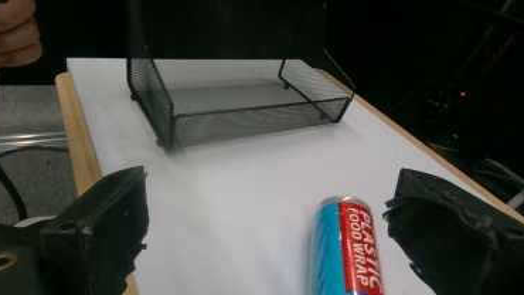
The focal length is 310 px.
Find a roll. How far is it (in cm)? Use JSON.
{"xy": [349, 270], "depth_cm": 24.1}
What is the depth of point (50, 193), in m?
1.07
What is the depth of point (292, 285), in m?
0.28
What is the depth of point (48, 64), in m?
1.21
